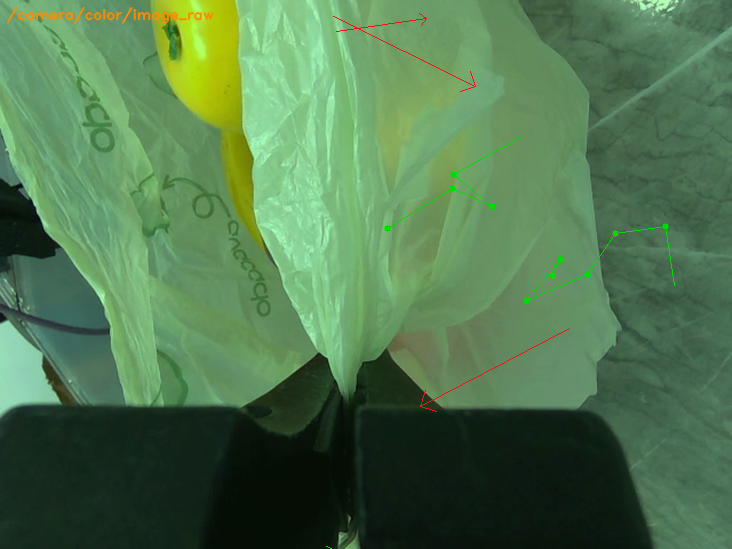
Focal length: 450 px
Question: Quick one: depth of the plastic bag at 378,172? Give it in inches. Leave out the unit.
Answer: 4.3

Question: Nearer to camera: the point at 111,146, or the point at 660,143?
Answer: point at 660,143

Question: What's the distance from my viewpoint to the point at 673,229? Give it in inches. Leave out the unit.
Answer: 7.5

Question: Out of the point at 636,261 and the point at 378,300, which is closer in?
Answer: point at 378,300

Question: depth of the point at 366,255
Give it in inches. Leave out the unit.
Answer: 4.2

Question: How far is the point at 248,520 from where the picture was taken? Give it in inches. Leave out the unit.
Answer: 1.5

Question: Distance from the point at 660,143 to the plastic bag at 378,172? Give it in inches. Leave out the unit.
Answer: 5.6

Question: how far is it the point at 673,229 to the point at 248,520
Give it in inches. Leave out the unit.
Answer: 8.3

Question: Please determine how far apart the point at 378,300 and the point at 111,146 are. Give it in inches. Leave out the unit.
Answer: 7.2

